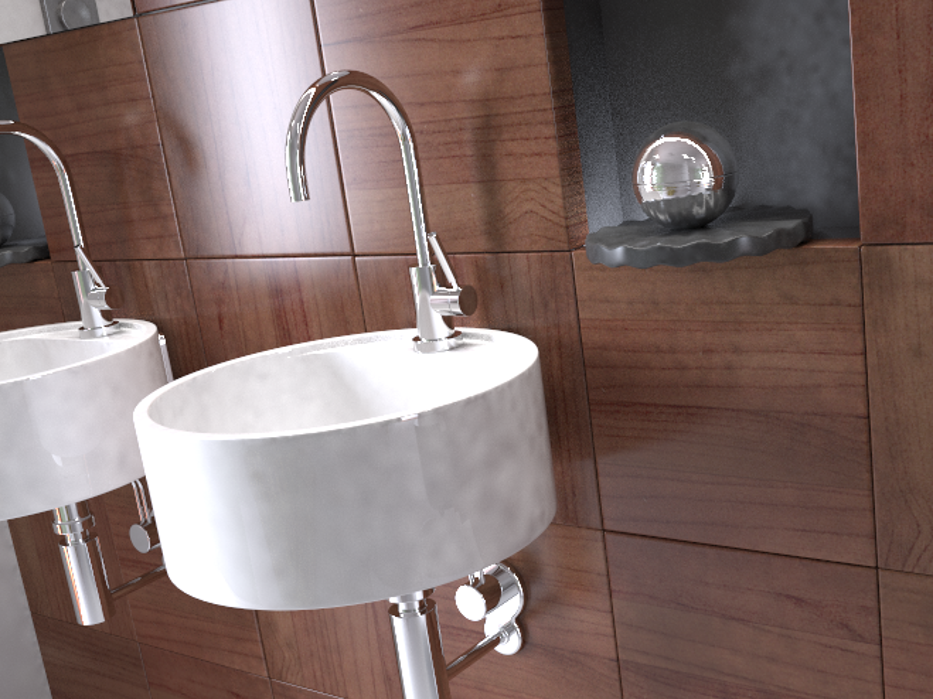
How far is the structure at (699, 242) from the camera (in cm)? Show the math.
Edges: (587, 252), (812, 224)
Physical size: about 22.3 cm
Size in pixels = sqrt((812 - 587)^2 + (252 - 224)^2) = 227 px
Focal length: about 1260 px
Depth = focal length * physical size / size in pixels = 1260 * 22.3 / 227 = 123.8 cm
